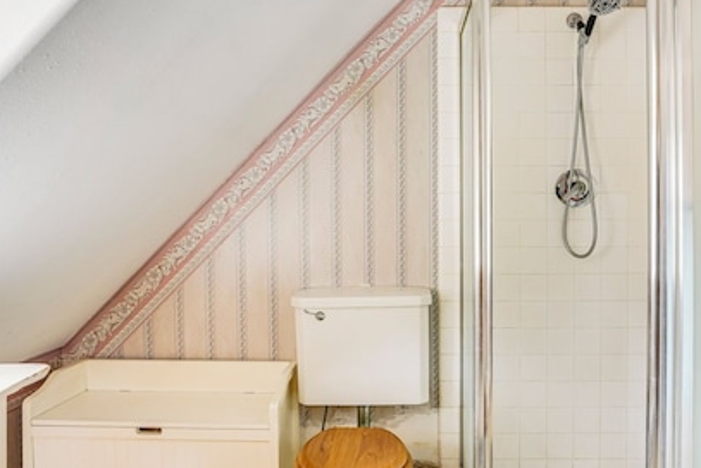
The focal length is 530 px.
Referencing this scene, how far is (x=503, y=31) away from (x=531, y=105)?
315mm

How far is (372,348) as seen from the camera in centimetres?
200

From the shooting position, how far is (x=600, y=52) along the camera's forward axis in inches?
78.1

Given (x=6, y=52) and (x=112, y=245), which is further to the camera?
(x=112, y=245)

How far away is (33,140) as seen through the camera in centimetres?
111

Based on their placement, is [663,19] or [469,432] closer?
[663,19]

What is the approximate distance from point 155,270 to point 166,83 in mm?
1200

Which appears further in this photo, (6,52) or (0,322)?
(0,322)

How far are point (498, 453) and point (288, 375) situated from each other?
35.6 inches

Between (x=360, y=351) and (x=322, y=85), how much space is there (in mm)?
1087

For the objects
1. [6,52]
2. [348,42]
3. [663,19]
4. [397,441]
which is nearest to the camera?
[6,52]

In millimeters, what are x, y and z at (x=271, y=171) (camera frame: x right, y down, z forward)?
(-318, -260, 2248)

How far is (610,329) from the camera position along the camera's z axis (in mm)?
2024

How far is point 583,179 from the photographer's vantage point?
2022 millimetres

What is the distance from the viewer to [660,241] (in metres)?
1.04

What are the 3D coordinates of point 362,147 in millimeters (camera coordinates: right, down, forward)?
(57, -359, 2203)

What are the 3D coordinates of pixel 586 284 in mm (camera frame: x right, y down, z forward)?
(946, 203, 2041)

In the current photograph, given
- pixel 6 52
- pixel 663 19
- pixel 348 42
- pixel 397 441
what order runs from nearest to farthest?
pixel 6 52
pixel 663 19
pixel 397 441
pixel 348 42

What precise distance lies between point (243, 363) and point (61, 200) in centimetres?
108

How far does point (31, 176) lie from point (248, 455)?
3.69 ft

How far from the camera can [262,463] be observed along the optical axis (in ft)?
6.03

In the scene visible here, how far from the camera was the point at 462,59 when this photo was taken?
2.08 m

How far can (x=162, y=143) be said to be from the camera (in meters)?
1.54
